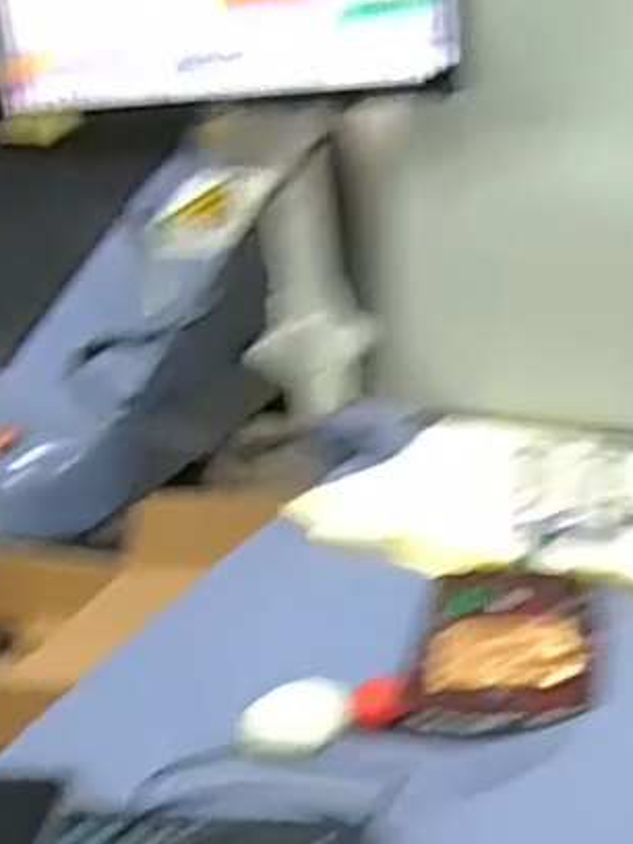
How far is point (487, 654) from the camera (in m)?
0.750
